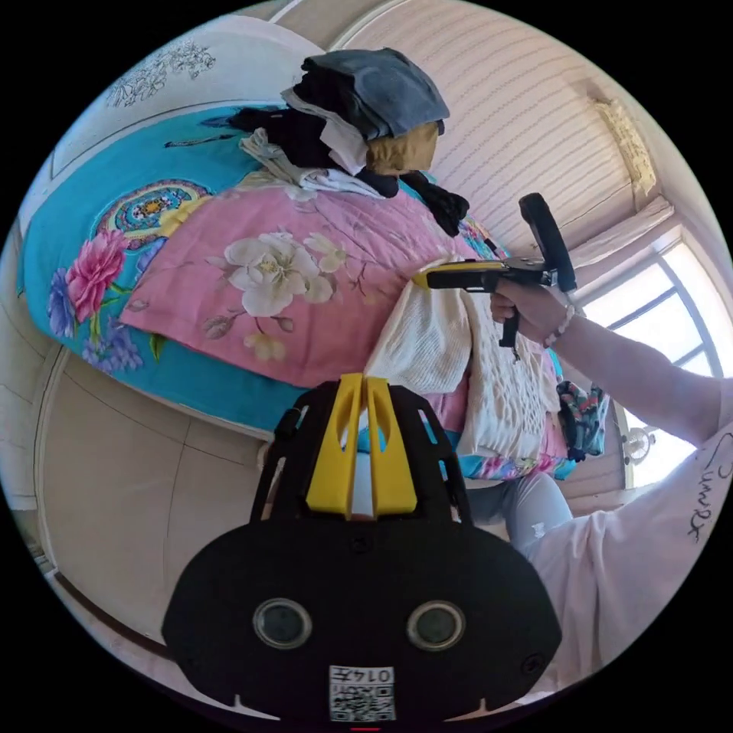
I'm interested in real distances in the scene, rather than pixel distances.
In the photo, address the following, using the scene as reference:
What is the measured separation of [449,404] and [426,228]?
64.7 cm

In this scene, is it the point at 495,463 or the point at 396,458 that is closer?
the point at 396,458

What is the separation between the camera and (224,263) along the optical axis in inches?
9.23

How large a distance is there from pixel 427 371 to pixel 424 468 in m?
0.304

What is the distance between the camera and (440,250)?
2.143 feet

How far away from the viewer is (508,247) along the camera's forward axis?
2.044 metres

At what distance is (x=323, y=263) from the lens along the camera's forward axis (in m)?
0.324

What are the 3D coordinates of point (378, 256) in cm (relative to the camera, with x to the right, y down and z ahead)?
(2.5, -22.9, 41.9)

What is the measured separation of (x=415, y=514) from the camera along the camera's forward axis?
0.057 meters

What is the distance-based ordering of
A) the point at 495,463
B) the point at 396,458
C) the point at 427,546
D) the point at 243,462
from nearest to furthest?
the point at 427,546, the point at 396,458, the point at 495,463, the point at 243,462

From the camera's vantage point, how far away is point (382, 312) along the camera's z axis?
1.199 feet

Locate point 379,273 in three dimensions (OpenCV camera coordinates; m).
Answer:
(0.025, -0.180, 0.398)

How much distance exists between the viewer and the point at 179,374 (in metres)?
0.209

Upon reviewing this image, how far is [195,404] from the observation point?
22.6 centimetres

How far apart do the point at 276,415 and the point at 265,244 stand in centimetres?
25.0

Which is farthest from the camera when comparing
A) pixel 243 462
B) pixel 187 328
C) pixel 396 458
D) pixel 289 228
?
pixel 243 462

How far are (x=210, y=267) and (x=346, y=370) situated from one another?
23.7cm

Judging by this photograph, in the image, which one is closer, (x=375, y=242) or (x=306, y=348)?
(x=306, y=348)

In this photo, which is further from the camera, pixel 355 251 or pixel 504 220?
pixel 504 220

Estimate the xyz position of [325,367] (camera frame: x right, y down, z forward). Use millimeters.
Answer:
(-56, 1, 289)

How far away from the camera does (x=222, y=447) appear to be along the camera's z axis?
0.712m

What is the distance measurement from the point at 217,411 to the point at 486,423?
0.493m

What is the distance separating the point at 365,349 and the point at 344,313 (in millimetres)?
64
